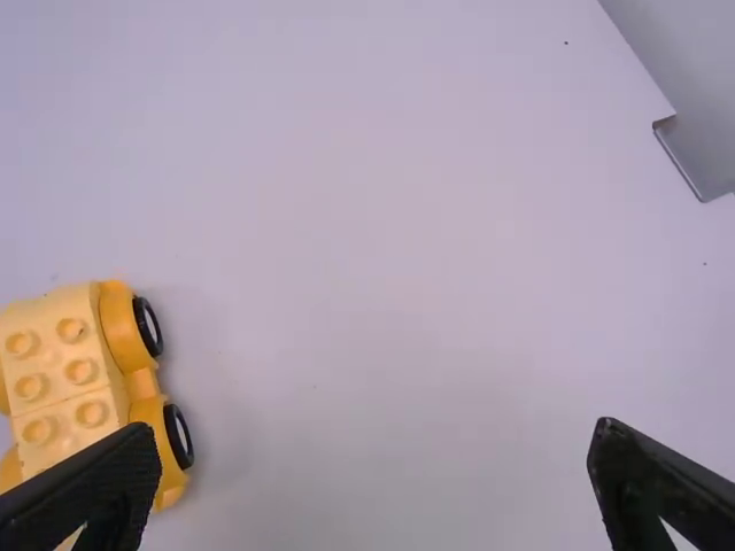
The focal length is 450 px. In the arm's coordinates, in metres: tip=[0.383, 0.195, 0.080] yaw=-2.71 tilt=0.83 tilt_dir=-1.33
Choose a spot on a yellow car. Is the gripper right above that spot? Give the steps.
Yellow car: pixel (70, 385)
Spot straight below the gripper: (322, 447)
Gap right in the image ~ -0.093 m
Gap up in the image ~ 0.021 m
Image right, in the arm's axes = (cos(yaw), sin(yaw)) = (cos(-2.71), sin(-2.71)) = (-0.908, -0.418)
Image up, in the arm's axes = (-sin(yaw), cos(yaw)) = (0.418, -0.908)
Move = gap right * image right + gap up * image up = -0.093 * (-0.908, -0.418) + 0.021 * (0.418, -0.908) = (0.093, 0.020) m
Goal = tip + move = (0.383, 0.195) + (0.093, 0.020) = (0.476, 0.215) m
Length of the move = sqrt(0.093**2 + 0.020**2) = 0.095 m
Lined up (within 0.02 m)? 0.095 >= 0.02, so no
